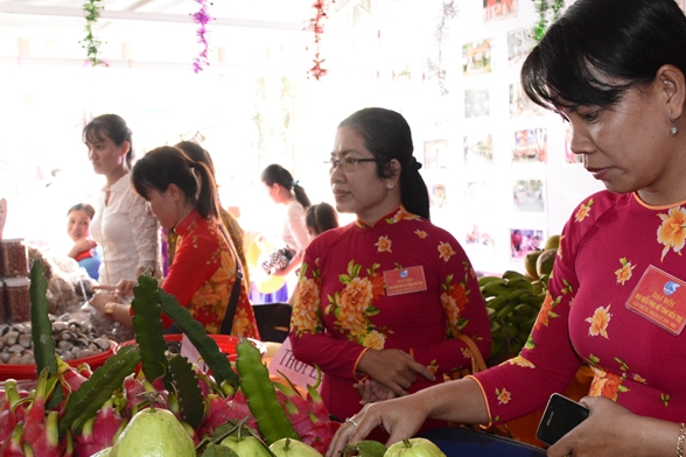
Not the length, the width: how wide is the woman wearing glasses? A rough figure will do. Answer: 1 ft
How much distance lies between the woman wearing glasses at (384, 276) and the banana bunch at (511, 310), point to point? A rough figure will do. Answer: 2 ft
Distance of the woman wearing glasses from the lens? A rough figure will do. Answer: 8 ft
